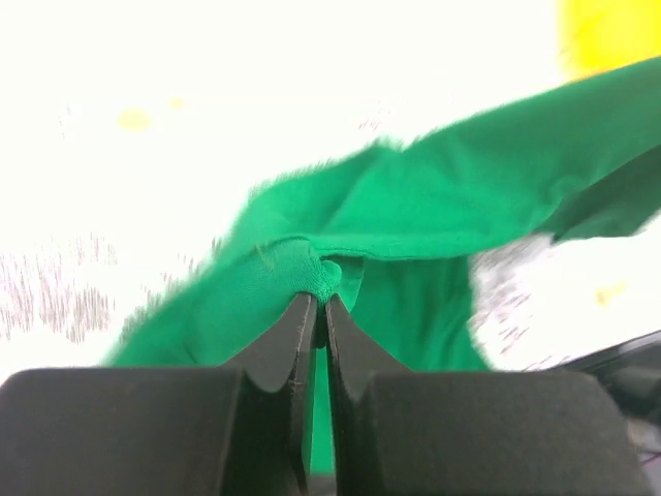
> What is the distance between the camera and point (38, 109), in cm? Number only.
35.1
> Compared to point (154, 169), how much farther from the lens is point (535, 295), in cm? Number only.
11.2
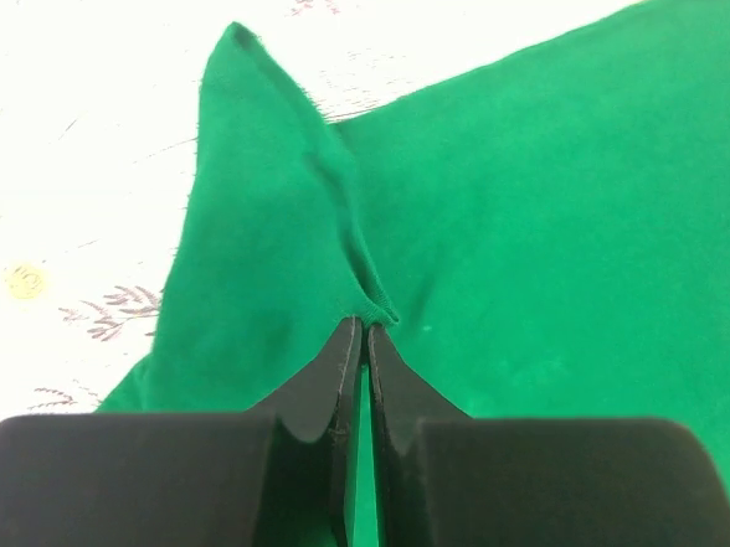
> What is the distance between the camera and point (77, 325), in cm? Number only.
23.1
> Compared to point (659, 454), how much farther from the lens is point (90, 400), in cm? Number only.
20.4
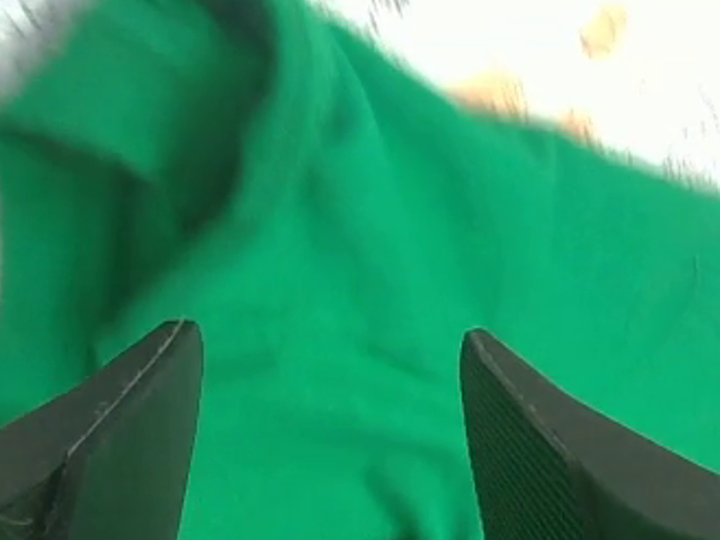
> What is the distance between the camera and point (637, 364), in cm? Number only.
34.7
